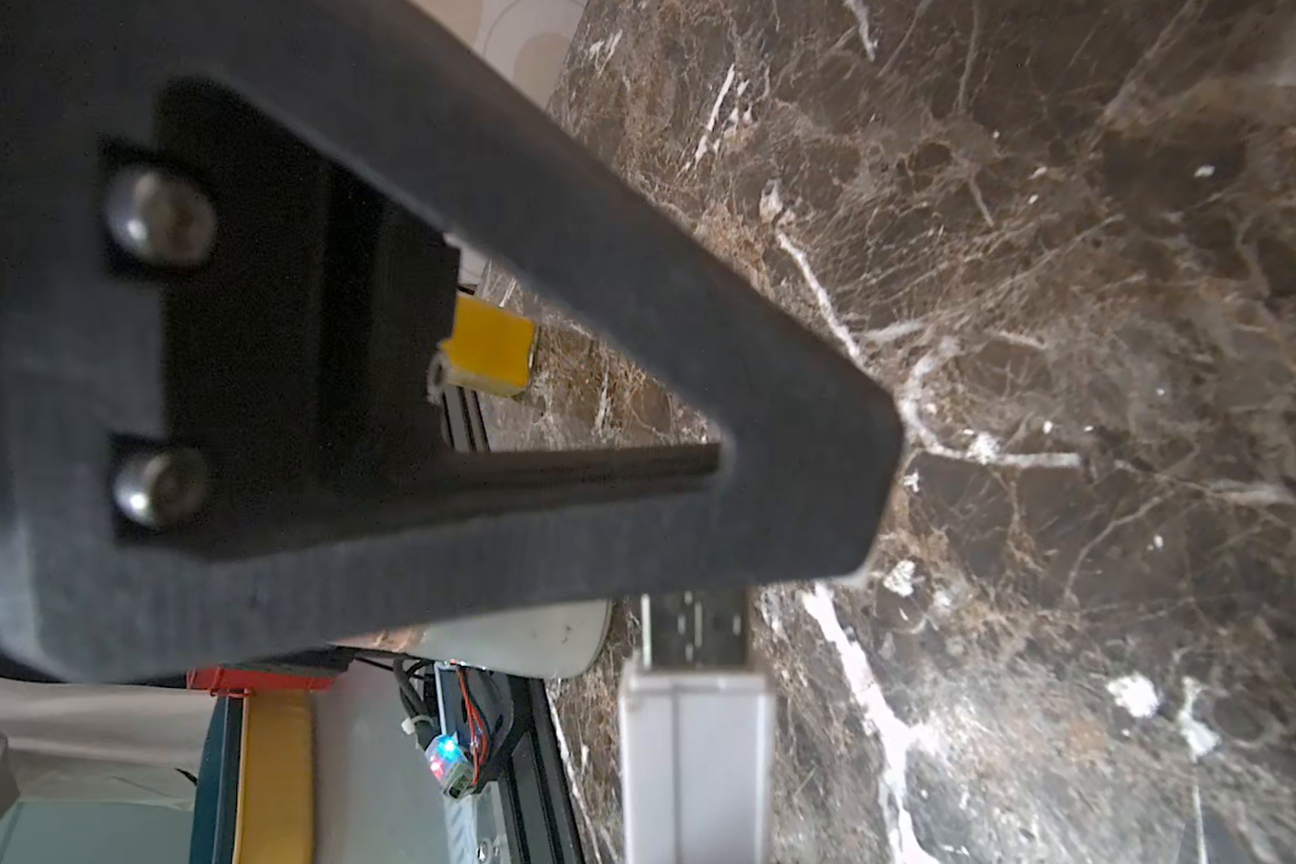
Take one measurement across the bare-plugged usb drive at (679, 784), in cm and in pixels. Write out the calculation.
Actual size: about 1.7 cm
Edges: (621, 784), (770, 784)
Size in the image = 770 - 621 = 149 px
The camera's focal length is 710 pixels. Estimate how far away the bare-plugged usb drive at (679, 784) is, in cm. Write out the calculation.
Distance = focal length * actual size / size in the image = 710 * 1.7 / 149 = 8.1 cm
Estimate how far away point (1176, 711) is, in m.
0.14
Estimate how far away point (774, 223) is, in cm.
26.7
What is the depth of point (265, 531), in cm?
6.7
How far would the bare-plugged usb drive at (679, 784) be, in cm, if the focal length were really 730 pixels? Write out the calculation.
Distance = focal length * actual size / size in the image = 730 * 1.7 / 149 = 8.3 cm
